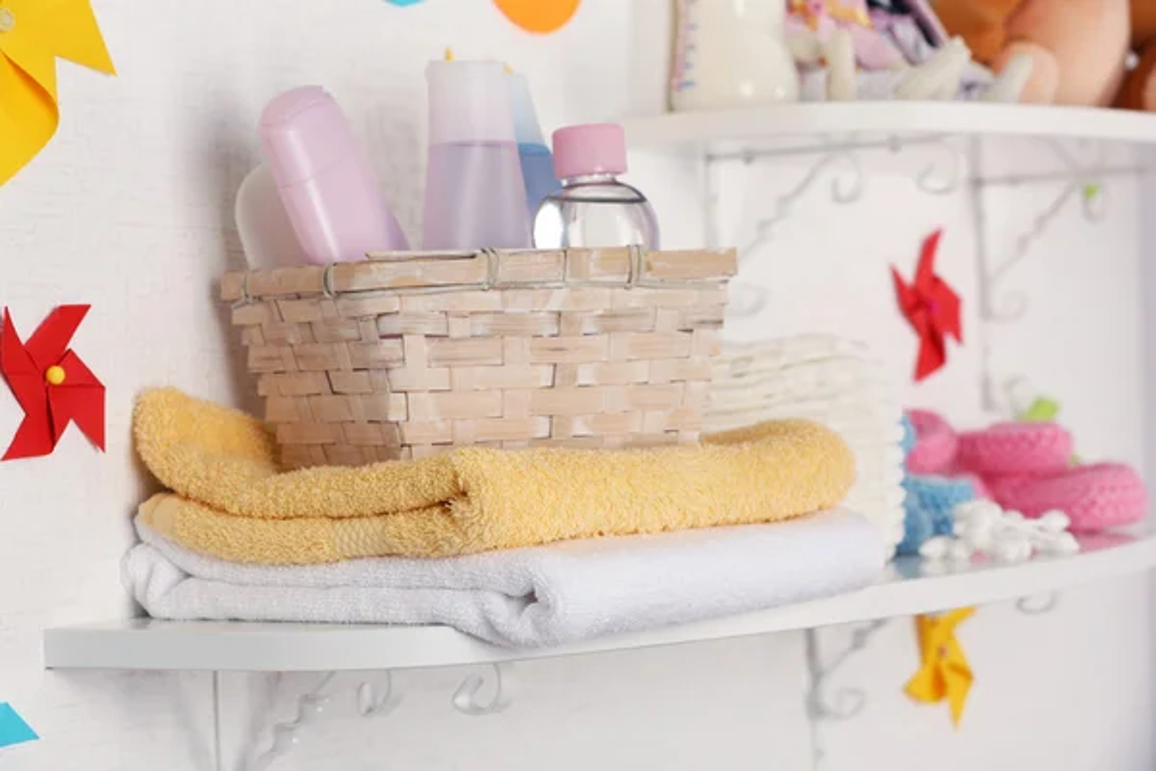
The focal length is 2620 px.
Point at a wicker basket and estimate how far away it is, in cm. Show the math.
Position in the image: (480, 349)
Opposite edges: (249, 361), (715, 338)
Apparent size = √((715 - 249)² + (361 - 338)²) = 467 px
True size ≈ 21.0 cm
Depth = focal length × true size / apparent size = 2620 × 21.0 / 467 = 117.8 cm
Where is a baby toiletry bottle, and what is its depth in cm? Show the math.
Position in the image: (472, 160)
Opposite edges: (465, 62), (480, 247)
Apparent size = √((480 - 465)² + (247 - 62)²) = 186 px
True size ≈ 8.6 cm
Depth = focal length × true size / apparent size = 2620 × 8.6 / 186 = 121.1 cm
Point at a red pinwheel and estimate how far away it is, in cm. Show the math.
Position in the image: (929, 309)
Opposite edges: (923, 241), (935, 371)
Apparent size = √((935 - 923)² + (371 - 241)²) = 131 px
True size ≈ 8.6 cm
Depth = focal length × true size / apparent size = 2620 × 8.6 / 131 = 172.0 cm
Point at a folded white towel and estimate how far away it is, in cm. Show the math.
Position in the image: (528, 581)
Opposite edges: (141, 598), (881, 569)
Apparent size = √((881 - 141)² + (598 - 569)²) = 741 px
True size ≈ 32.0 cm
Depth = focal length × true size / apparent size = 2620 × 32.0 / 741 = 113.1 cm
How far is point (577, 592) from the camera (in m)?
1.08
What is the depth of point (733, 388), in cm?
137.4
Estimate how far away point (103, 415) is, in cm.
118.9
